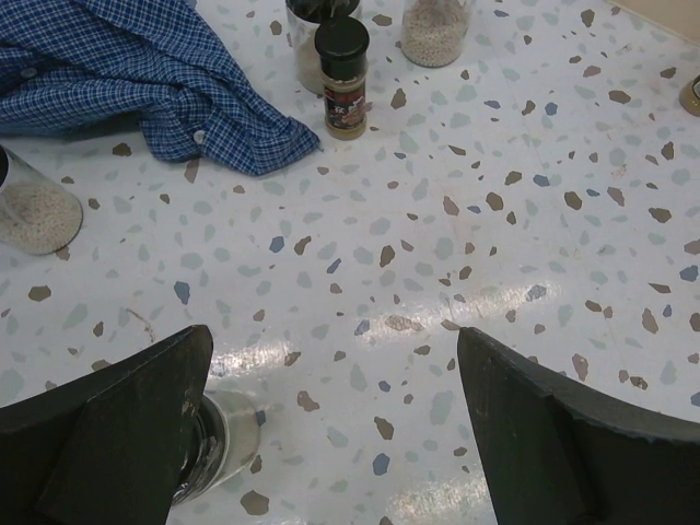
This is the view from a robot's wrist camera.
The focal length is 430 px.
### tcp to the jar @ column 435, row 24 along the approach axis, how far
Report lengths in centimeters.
34.1 cm

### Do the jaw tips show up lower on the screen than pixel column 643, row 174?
Yes

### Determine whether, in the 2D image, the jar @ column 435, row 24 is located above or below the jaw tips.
Above

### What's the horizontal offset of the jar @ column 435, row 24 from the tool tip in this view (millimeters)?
Right 83 mm

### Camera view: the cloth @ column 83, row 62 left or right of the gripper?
Left

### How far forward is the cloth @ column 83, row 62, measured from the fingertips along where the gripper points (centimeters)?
30.2 cm

